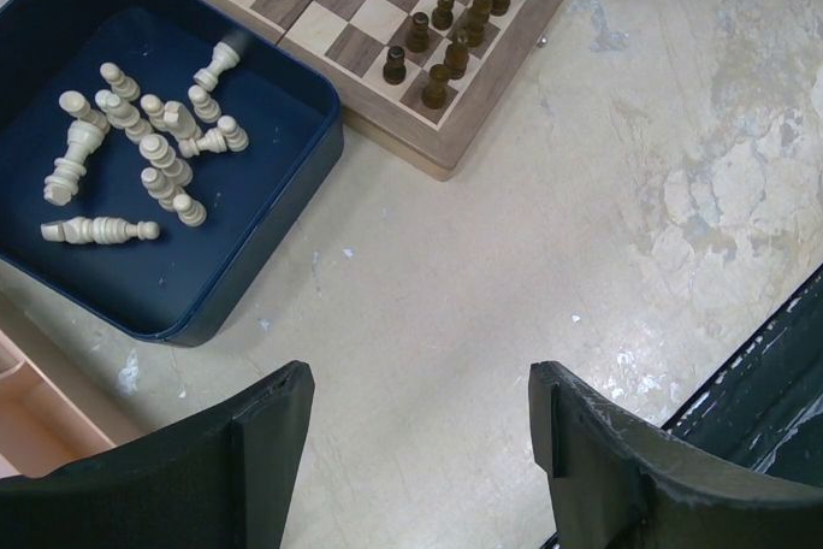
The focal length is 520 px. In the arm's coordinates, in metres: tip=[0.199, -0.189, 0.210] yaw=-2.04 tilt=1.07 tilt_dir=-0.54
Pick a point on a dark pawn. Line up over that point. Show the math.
Dark pawn: pixel (395, 70)
Spot straight below the gripper: (398, 392)
Gap right in the image ≈ -0.011 m
Gap up in the image ≈ 0.207 m
Image right, in the arm's axes = (cos(yaw), sin(yaw)) = (cos(-2.04), sin(-2.04)) = (-0.452, -0.892)
Image up, in the arm's axes = (-sin(yaw), cos(yaw)) = (0.892, -0.452)
Move = gap right * image right + gap up * image up = -0.011 * (-0.452, -0.892) + 0.207 * (0.892, -0.452) = (0.190, -0.084) m
Goal = tip + move = (0.199, -0.189) + (0.190, -0.084) = (0.389, -0.273) m
Length of the move = sqrt(0.190^2 + (-0.084)^2) = 0.208 m
Lined up to begin with (within 0.02 m)? 0.208 >= 0.02, so no
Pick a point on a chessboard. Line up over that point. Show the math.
Chessboard: pixel (338, 28)
Spot straight below the gripper: (398, 392)
Gap right in the image ≈ -0.051 m
Gap up in the image ≈ 0.241 m
Image right, in the arm's axes = (cos(yaw), sin(yaw)) = (cos(-2.04), sin(-2.04)) = (-0.452, -0.892)
Image up, in the arm's axes = (-sin(yaw), cos(yaw)) = (0.892, -0.452)
Move = gap right * image right + gap up * image up = -0.051 * (-0.452, -0.892) + 0.241 * (0.892, -0.452) = (0.238, -0.063) m
Goal = tip + move = (0.199, -0.189) + (0.238, -0.063) = (0.437, -0.252) m
Length of the move = sqrt(0.238^2 + (-0.063)^2) = 0.246 m
Lined up to begin with (within 0.02 m)? 0.246 >= 0.02, so no
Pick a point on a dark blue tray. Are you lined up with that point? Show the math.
Dark blue tray: pixel (164, 287)
Spot straight below the gripper: (398, 392)
Gap right in the image ≈ -0.152 m
Gap up in the image ≈ 0.063 m
Image right, in the arm's axes = (cos(yaw), sin(yaw)) = (cos(-2.04), sin(-2.04)) = (-0.452, -0.892)
Image up, in the arm's axes = (-sin(yaw), cos(yaw)) = (0.892, -0.452)
Move = gap right * image right + gap up * image up = -0.152 * (-0.452, -0.892) + 0.063 * (0.892, -0.452) = (0.125, 0.107) m
Goal = tip + move = (0.199, -0.189) + (0.125, 0.107) = (0.324, -0.082) m
Length of the move = sqrt(0.125^2 + 0.107^2) = 0.165 m
Lined up (within 0.02 m)? 0.165 >= 0.02, so no
